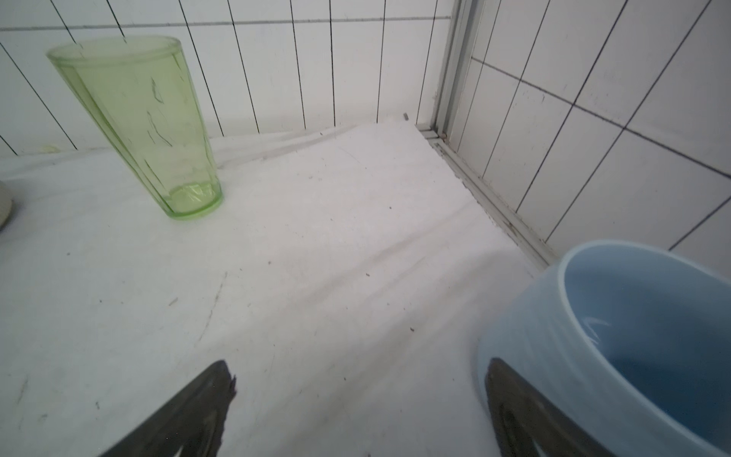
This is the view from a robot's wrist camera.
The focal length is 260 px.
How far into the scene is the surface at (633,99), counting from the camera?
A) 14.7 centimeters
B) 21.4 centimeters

B

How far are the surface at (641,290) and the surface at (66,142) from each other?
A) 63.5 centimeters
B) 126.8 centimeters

A

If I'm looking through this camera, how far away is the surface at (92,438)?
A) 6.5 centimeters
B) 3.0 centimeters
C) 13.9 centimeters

C

